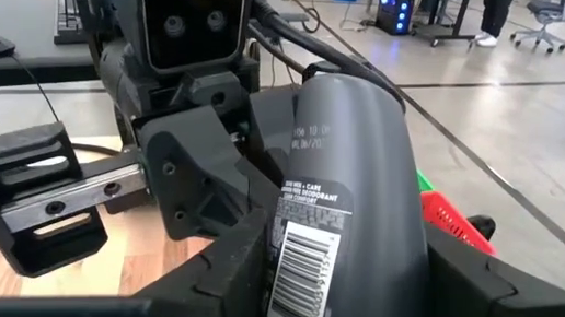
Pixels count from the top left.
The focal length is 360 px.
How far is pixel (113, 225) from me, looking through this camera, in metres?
0.464 m

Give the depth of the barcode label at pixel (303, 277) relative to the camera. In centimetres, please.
7.5 cm

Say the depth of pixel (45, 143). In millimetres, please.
128 mm

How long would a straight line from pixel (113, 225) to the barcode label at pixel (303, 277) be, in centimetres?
45.2 cm

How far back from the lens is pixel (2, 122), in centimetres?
225.6 cm

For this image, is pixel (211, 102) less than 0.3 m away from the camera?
Yes

